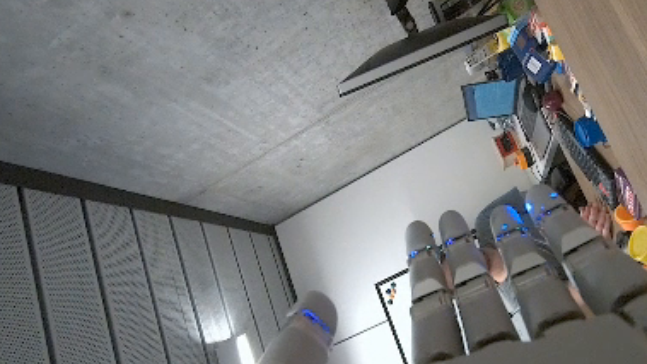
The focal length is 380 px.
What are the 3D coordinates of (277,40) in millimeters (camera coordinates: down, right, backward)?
(-451, -143, -1499)

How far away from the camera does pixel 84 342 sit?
1.439m

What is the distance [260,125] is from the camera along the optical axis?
1.884 metres

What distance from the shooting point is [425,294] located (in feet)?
0.435

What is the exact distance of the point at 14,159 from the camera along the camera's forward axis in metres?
1.563

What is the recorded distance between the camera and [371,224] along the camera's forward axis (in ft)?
8.659

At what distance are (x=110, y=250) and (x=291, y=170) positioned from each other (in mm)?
954

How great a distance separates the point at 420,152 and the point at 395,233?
0.546 m

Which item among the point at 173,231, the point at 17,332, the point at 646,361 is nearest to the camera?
the point at 646,361

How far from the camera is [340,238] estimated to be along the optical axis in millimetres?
2692

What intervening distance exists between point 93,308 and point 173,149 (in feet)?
2.135

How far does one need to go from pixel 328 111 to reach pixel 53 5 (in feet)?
3.449

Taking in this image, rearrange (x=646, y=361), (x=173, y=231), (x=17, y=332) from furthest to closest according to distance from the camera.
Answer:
(x=173, y=231), (x=17, y=332), (x=646, y=361)

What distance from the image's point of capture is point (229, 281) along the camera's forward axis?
223.6 centimetres

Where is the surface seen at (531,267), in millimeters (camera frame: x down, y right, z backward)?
(28, 76, -124)

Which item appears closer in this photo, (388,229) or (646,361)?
(646,361)

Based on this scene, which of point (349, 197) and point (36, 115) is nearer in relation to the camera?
point (36, 115)

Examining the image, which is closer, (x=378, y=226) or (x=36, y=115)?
(x=36, y=115)

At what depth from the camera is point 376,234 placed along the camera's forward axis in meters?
2.614

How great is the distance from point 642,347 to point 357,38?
164.4cm

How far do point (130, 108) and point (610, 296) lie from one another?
1.656 metres

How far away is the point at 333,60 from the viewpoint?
1.683 m

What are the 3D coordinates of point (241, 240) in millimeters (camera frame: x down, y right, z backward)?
(349, -491, -2502)
